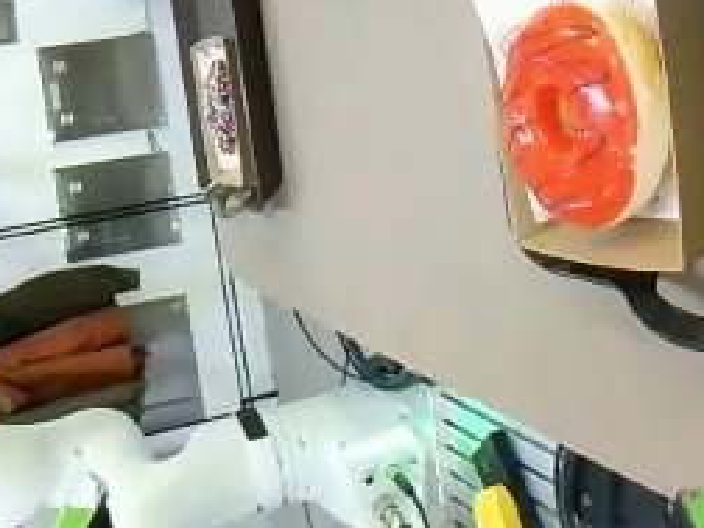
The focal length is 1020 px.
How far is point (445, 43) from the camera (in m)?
0.58
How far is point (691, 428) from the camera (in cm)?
42.4
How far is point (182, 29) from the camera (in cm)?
115.4
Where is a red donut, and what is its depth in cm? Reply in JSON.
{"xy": [582, 99], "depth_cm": 39.5}
